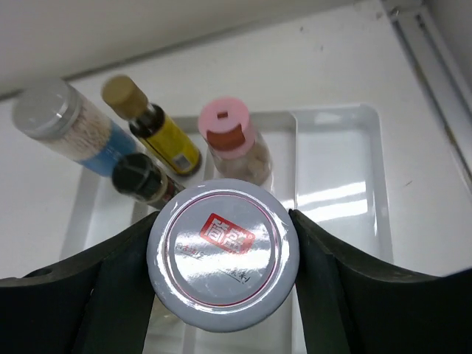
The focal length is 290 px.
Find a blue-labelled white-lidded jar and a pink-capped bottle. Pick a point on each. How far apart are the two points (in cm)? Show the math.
Blue-labelled white-lidded jar: at (51, 112), depth ~ 24.0 cm
Pink-capped bottle: at (238, 147), depth ~ 25.7 cm
Gap in the image plane ~ 15.8 cm
Depth gap = 25.7 - 24.0 = 1.7 cm
Straight-line distance = sqrt(gap in the image plane**2 + depth gap**2) = sqrt(15.8**2 + 1.7**2) = 15.9 cm
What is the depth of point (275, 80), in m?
0.39
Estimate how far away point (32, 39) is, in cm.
42.0
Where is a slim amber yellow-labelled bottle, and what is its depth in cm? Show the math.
Pixel: (151, 125)
Opposite edges: (138, 139), (164, 113)
Size in pixels = sqrt((164 - 138)**2 + (139 - 113)**2) = 37 px
Physical size ~ 3.5 cm
Distance = focal length * physical size / size in pixels = 290 * 3.5 / 37 = 27.4 cm
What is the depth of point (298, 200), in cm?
32.5
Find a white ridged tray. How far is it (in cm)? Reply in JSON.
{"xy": [327, 176], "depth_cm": 32.8}
